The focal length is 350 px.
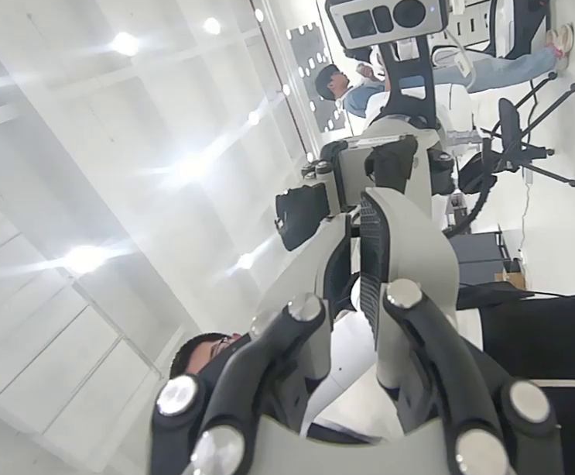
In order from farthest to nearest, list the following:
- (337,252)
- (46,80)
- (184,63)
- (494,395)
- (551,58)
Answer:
(184,63) > (46,80) > (551,58) > (337,252) > (494,395)

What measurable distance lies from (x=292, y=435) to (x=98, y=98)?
14.896 ft

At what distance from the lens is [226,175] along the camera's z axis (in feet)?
17.465

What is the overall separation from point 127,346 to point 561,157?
4.578 metres

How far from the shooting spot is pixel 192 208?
4.784m

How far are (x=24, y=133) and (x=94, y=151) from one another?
1.721 feet

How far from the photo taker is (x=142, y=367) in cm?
438.6

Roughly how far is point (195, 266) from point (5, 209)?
1891mm

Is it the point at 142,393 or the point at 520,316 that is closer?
the point at 520,316

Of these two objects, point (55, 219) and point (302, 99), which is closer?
point (55, 219)

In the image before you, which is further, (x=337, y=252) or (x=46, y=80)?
(x=46, y=80)

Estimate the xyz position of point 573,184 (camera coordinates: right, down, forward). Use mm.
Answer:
(1946, -354, 1996)

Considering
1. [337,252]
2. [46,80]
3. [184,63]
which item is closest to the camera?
[337,252]

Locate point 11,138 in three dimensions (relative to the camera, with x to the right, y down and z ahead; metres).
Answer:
(-2.307, -0.880, 3.432)

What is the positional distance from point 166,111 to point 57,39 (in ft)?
3.951

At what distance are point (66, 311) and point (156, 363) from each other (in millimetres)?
1159

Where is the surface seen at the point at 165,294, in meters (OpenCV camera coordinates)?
(-1.376, 0.646, 4.520)

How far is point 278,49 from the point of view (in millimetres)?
6416

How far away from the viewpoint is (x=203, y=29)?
5.167 m

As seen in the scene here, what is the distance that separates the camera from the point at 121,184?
159.59 inches

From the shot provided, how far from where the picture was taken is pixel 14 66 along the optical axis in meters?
3.377

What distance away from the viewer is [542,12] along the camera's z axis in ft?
6.433

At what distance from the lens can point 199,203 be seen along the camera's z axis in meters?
4.880
